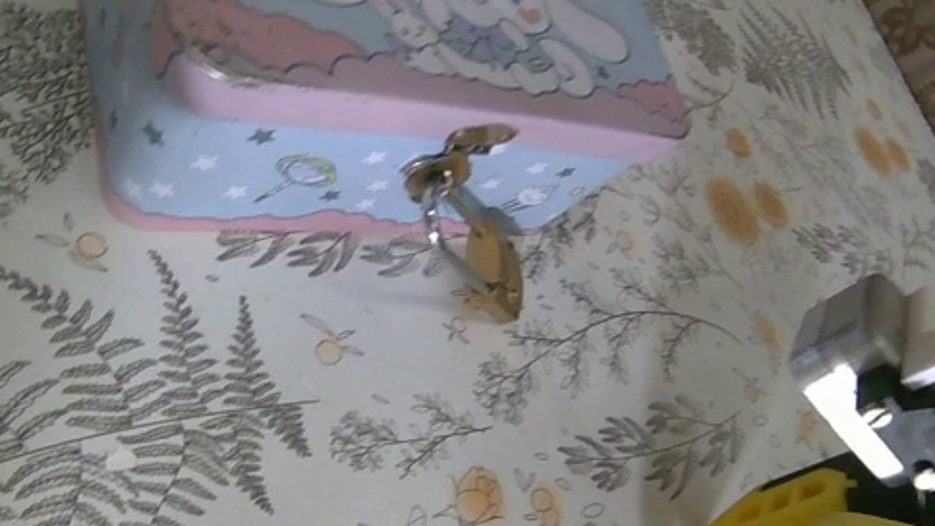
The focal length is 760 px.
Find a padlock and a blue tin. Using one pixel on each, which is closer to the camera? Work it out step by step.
Padlock: pixel (489, 262), depth ≈ 25.0 cm
Blue tin: pixel (265, 149), depth ≈ 18.6 cm
Depths: 18.6 < 25.0
Closer to the camera: blue tin
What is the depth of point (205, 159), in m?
0.184
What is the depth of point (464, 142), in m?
0.204
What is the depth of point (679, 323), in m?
0.327
